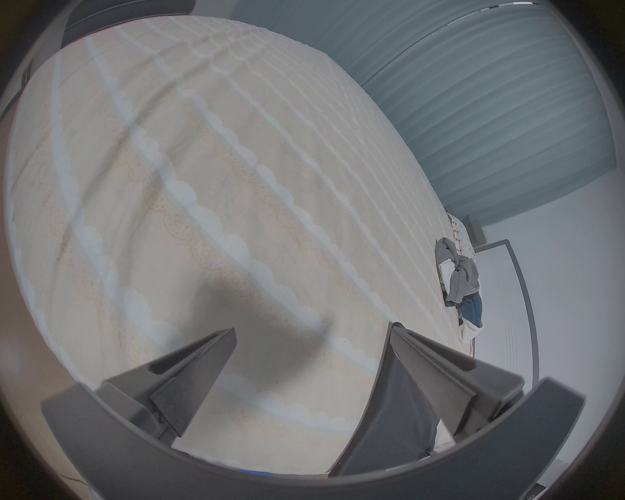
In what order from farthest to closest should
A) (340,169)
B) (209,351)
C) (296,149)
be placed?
(340,169), (296,149), (209,351)

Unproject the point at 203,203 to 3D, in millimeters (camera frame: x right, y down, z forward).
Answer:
(-81, -35, 113)

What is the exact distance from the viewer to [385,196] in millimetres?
328

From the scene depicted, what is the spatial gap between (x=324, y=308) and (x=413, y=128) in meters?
1.562

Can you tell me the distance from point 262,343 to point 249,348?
0.010 meters

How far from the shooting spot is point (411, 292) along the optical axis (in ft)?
0.938

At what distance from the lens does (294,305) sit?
0.452 feet

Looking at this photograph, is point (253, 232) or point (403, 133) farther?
point (403, 133)

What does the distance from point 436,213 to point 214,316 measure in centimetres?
100.0

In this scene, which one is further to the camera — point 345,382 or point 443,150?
point 443,150

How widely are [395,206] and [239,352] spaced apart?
0.378 m

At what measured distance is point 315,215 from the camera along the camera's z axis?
183mm

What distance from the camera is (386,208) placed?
311 mm

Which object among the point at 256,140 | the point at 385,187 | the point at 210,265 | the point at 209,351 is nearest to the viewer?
the point at 209,351

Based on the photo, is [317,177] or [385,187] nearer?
[317,177]

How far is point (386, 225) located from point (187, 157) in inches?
11.84

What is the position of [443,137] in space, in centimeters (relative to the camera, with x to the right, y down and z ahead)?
(104.3, -88.2, 95.6)

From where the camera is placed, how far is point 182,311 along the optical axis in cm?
8.6

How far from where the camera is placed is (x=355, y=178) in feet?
0.872

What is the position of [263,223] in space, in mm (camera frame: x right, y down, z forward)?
(-41, -22, 141)

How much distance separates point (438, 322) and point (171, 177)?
0.579 m

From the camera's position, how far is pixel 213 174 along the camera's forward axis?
123mm

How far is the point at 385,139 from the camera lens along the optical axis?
0.527 m
